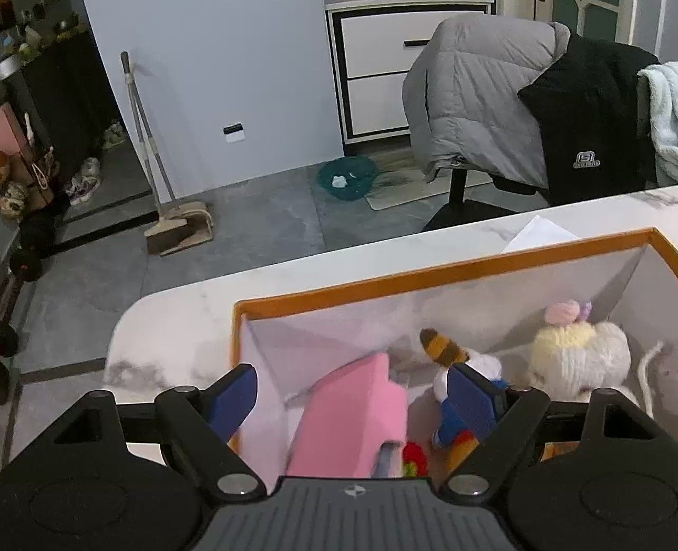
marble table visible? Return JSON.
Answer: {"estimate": true}
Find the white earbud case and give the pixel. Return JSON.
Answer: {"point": null}
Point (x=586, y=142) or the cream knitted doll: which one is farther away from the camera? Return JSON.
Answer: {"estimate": "point (x=586, y=142)"}
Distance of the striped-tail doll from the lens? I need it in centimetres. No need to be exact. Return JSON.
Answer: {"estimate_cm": 23}
